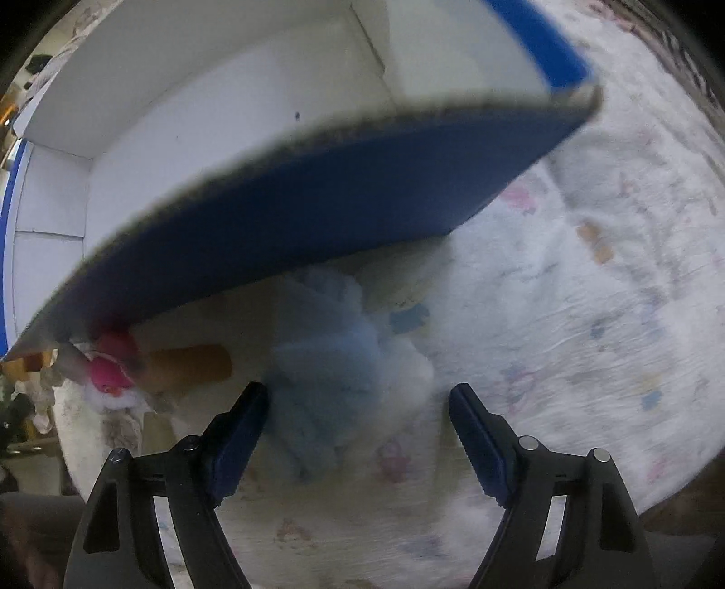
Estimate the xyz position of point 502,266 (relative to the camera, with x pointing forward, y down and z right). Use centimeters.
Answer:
(12.5, -2.4, 7.1)

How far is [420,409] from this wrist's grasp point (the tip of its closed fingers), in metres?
0.029

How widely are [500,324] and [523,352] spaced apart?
1.8 centimetres

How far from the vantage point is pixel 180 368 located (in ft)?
0.395

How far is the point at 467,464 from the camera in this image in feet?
0.379

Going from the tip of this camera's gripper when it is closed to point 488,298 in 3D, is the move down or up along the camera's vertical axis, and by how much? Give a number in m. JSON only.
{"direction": "up", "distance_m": 0.044}

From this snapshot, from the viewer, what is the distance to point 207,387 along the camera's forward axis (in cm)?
14.6

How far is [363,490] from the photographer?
123mm

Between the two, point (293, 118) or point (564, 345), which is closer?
point (564, 345)

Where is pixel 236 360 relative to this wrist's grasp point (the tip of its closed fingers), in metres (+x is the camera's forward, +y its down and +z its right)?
(0.016, -0.010, -0.071)

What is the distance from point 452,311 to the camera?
128 millimetres

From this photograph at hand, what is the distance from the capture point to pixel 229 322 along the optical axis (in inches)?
5.80

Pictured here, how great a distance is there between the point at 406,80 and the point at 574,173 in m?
0.117

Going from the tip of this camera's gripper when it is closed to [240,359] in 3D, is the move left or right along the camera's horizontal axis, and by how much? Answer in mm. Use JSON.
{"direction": "left", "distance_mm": 69}

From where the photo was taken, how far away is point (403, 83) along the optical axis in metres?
0.104

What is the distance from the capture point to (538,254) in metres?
0.122

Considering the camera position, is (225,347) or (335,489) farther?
(225,347)

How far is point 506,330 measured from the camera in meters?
0.119

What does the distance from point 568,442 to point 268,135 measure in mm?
250

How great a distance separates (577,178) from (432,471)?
0.626 ft

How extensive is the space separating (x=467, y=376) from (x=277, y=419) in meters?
0.096

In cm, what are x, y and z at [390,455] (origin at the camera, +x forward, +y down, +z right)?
(12.3, 6.9, 1.5)

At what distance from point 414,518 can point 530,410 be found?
0.082 meters

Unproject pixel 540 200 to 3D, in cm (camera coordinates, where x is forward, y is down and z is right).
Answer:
(12.7, -6.6, 10.4)
